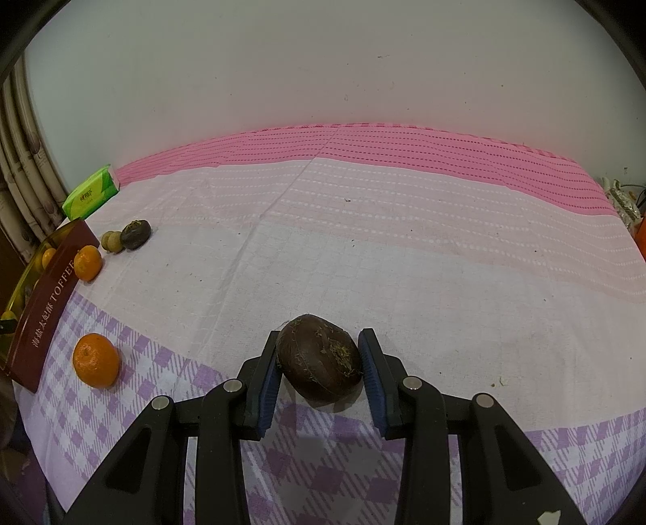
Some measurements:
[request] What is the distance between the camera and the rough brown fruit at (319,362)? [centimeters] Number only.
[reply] 9.1
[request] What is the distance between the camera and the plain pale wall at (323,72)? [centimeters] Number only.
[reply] 30.0
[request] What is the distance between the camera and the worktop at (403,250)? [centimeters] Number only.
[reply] 16.7
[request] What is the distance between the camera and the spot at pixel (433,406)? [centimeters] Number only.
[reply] 6.2
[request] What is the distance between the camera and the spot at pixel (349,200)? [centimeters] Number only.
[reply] 21.2
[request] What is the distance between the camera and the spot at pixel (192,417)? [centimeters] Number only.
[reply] 6.2
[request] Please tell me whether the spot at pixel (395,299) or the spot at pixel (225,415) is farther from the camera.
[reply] spot at pixel (395,299)
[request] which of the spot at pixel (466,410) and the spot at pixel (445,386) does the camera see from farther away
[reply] spot at pixel (445,386)
